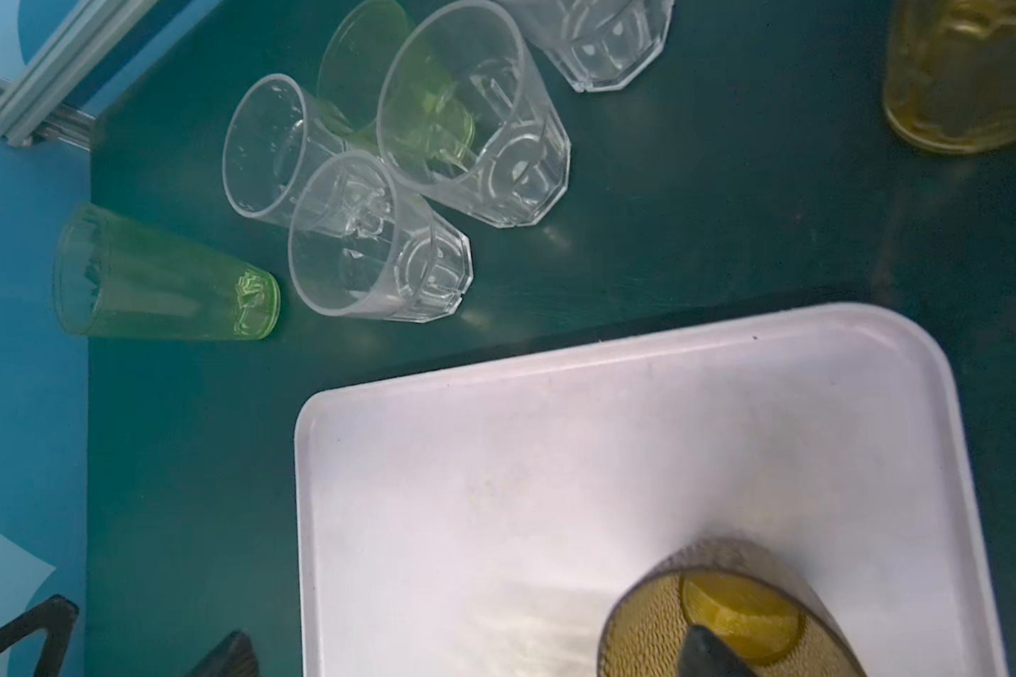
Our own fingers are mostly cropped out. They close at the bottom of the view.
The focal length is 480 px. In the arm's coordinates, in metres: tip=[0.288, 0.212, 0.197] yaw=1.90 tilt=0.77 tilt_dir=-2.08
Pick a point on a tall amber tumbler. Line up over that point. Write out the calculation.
Tall amber tumbler: at (996, 55)
Where the gripper would land: (647, 527)
Error right in the picture: about 0.119 m
Error up in the picture: about 0.158 m
Picture right, in the arm's axes = (cos(yaw), sin(yaw)) = (cos(1.90), sin(1.90)) = (-0.323, 0.946)
Picture up, in the arm's axes = (-sin(yaw), cos(yaw)) = (-0.946, -0.323)
Move = error right * picture right + error up * picture up = 0.119 * (-0.323, 0.946) + 0.158 * (-0.946, -0.323) = (-0.188, 0.062) m
Target = tip + move = (0.288, 0.212) + (-0.188, 0.062) = (0.100, 0.274) m
Length of the move = sqrt((-0.188)^2 + 0.062^2) = 0.198 m
Already lined up (within 0.02 m)? 0.198 >= 0.02, so no
